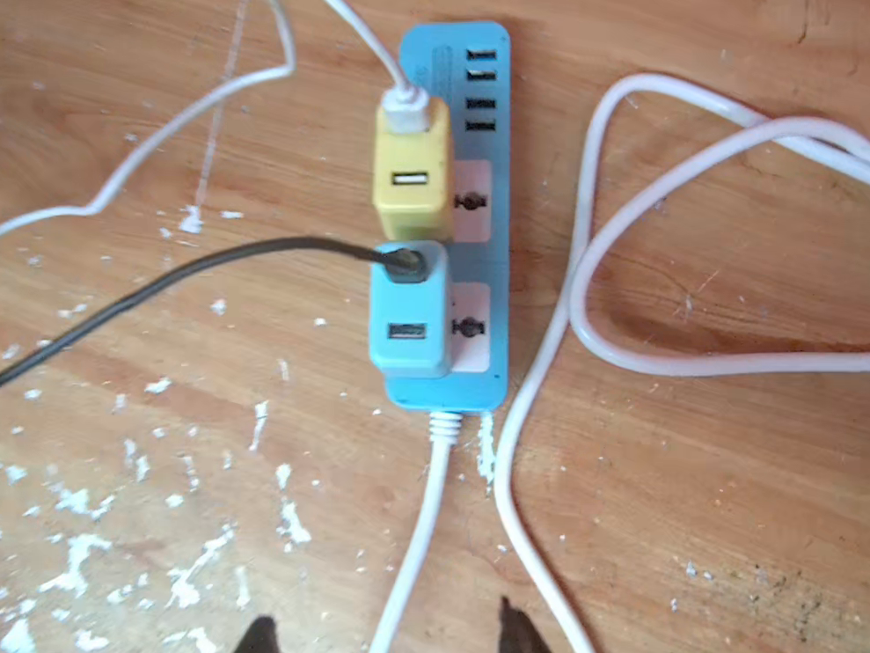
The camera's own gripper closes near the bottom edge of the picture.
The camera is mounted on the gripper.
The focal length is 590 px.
Robot, is the yellow cube adapter under 3 inches from your finger tips? no
how much sideways and how much vertical for the gripper to target the long blue power strip The offset is 1.0 inches to the right and 2.5 inches up.
Give the along-axis distance from the fingertip plane to the long blue power strip. Close to 8.6 inches.
